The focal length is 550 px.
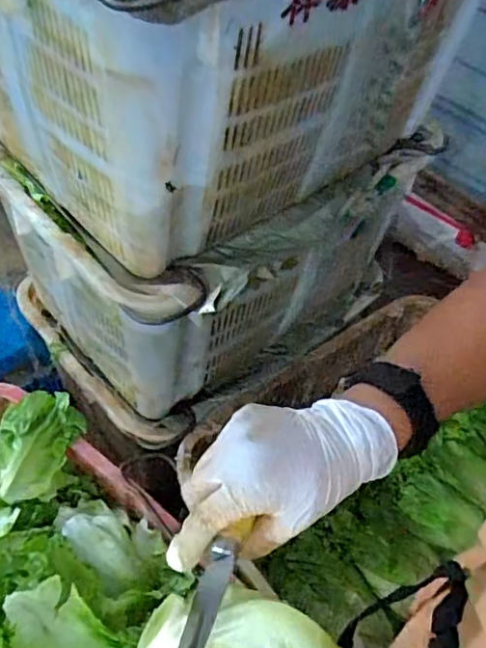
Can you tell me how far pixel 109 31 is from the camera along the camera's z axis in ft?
1.406

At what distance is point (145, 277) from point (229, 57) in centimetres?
27.8

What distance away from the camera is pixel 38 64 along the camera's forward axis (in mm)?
527

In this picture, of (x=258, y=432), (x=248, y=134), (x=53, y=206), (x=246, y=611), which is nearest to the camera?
(x=246, y=611)

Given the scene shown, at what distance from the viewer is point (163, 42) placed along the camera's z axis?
17.22 inches

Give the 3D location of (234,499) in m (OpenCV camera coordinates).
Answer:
(-0.005, 0.098, 0.303)

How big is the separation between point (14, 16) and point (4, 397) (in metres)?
0.600

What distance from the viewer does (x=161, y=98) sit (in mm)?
481

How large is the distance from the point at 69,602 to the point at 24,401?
1.116ft

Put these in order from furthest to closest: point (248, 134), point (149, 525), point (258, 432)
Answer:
point (149, 525)
point (248, 134)
point (258, 432)

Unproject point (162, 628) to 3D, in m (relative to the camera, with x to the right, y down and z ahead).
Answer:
(-0.043, 0.161, 0.283)

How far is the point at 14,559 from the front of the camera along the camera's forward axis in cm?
65.6

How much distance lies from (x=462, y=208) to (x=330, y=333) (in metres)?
0.453

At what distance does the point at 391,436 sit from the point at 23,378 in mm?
1104

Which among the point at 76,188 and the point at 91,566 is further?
the point at 91,566

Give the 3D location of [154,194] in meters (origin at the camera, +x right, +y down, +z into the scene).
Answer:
(-0.092, -0.132, 0.560)

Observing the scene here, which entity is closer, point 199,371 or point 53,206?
point 53,206

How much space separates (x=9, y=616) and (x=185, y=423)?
37.9 cm

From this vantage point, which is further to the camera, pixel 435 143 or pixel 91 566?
pixel 435 143

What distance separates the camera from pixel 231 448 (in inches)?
12.65

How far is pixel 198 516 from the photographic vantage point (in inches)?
12.00

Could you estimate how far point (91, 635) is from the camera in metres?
0.604

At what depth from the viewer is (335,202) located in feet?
2.583
